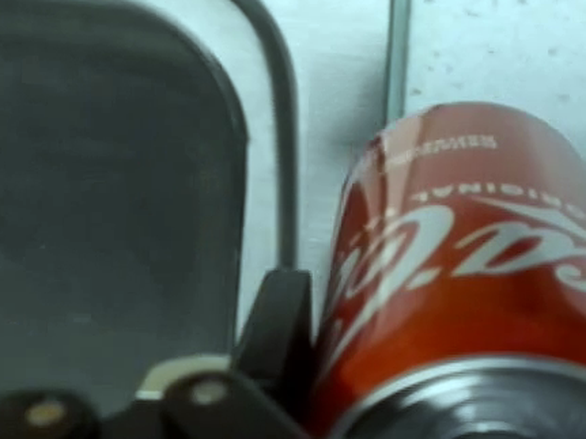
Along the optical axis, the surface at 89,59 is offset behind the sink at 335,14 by 15.4 centimetres.
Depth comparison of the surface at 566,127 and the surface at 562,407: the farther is the surface at 566,127.
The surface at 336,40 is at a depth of 30.3 centimetres.
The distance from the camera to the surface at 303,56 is 30.7 centimetres.
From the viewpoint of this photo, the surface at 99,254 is 49.0 centimetres away.
